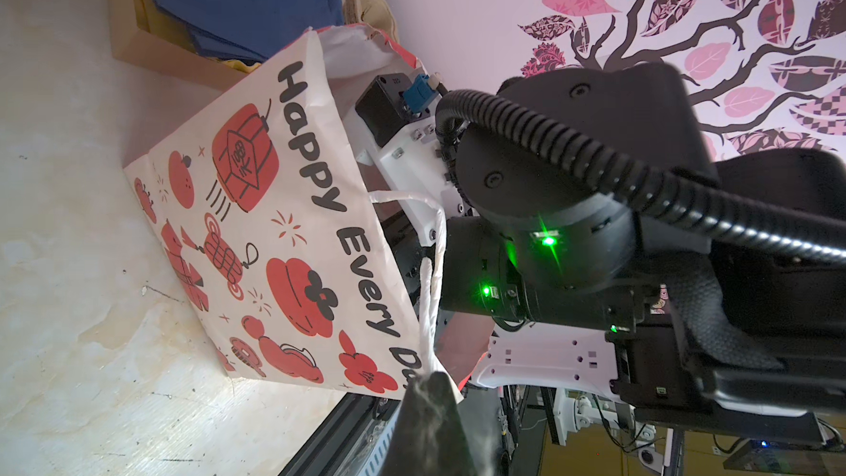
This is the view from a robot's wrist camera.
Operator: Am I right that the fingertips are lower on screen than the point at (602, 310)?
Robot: Yes.
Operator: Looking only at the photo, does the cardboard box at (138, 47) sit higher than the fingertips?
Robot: Yes.
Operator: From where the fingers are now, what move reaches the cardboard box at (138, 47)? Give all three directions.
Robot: Left: 24.2 centimetres / up: 8.2 centimetres / forward: 24.5 centimetres.
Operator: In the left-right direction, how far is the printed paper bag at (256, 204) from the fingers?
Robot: Left: 9.5 centimetres.
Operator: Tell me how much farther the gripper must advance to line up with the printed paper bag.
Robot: Approx. 10.7 centimetres.
